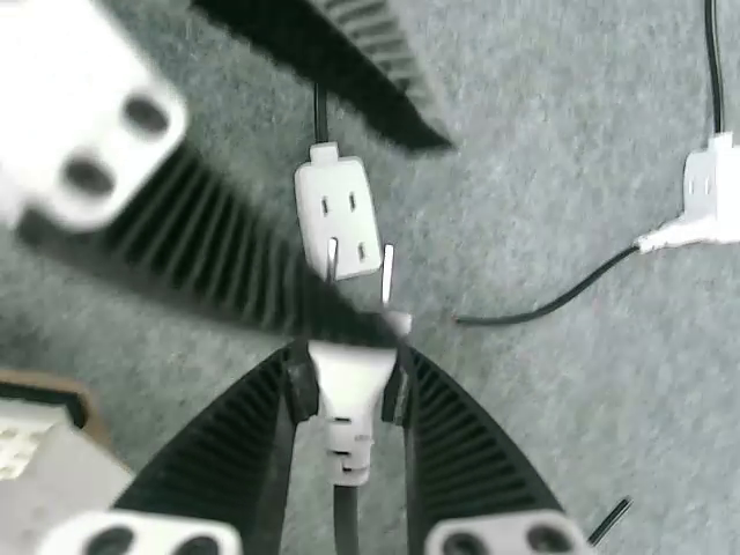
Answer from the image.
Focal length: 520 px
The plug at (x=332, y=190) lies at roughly 24.5 cm from the camera.
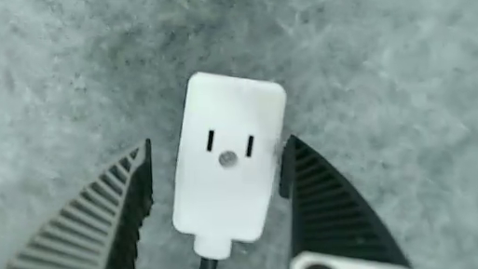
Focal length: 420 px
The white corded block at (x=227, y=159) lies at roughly 12.5 cm from the camera.
